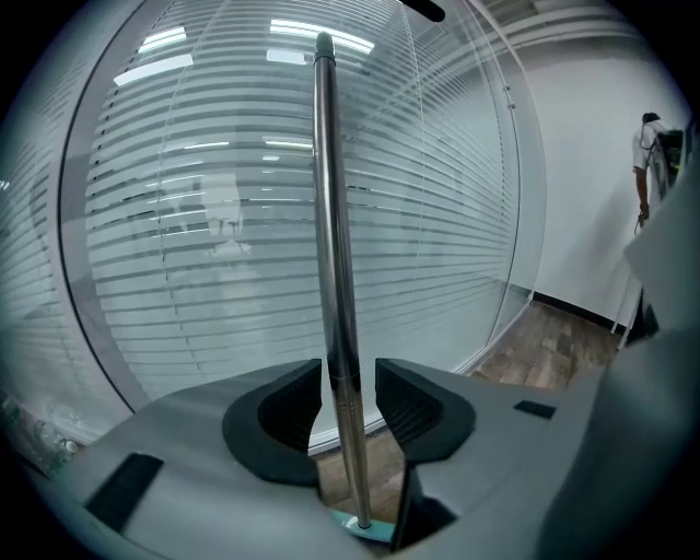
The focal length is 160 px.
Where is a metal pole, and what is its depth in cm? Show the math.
Pixel: (329, 175)
Edge pixels: (319, 281), (352, 279)
Size in the image = √((352 - 319)² + (281 - 279)²) = 33 px
Physical size ≈ 1.7 cm
Depth = focal length · physical size / size in the image = 160 · 1.7 / 33 = 8.2 cm
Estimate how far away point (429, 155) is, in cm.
25.8
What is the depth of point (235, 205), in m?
0.167
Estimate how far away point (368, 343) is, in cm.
31.6
